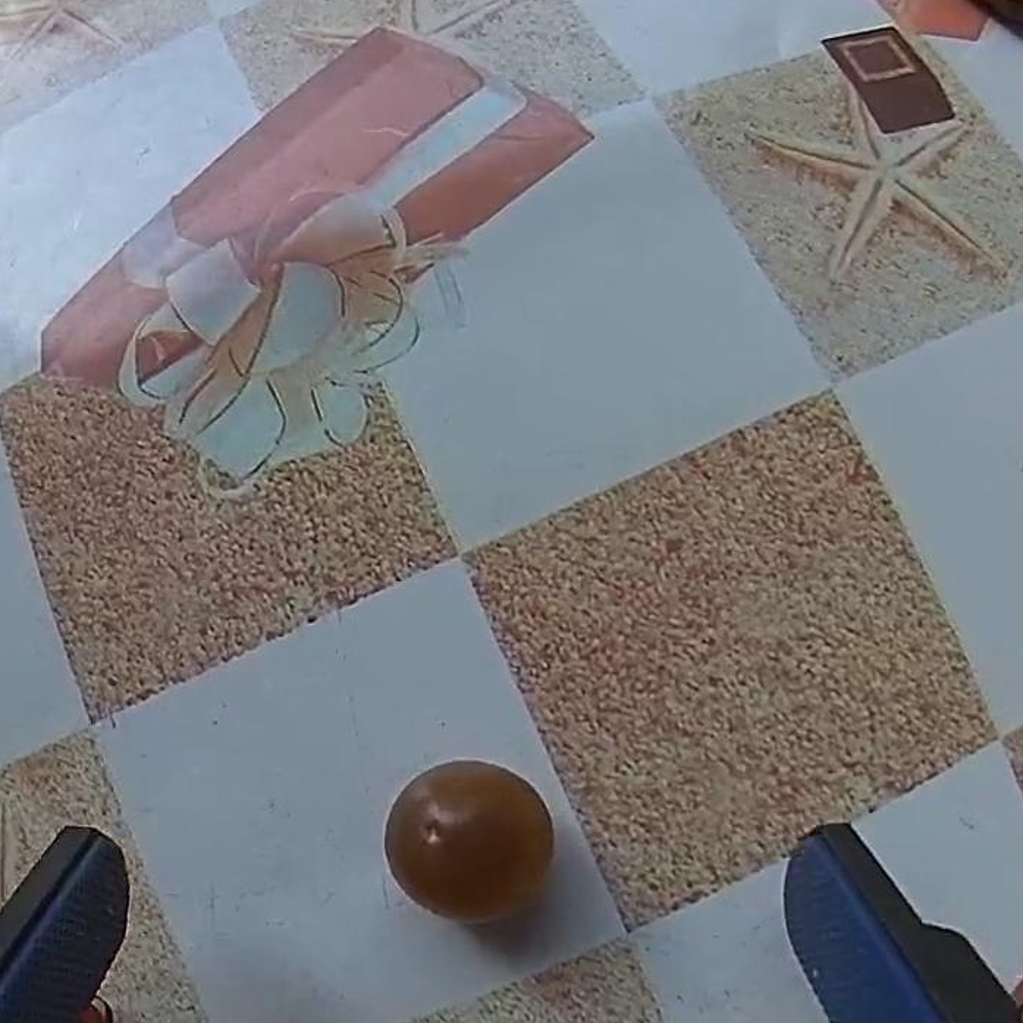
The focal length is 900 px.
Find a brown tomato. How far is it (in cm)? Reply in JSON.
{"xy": [470, 841], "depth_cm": 11.3}
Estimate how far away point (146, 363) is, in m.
0.145
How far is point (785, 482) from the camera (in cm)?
13.2
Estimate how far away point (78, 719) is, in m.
0.138
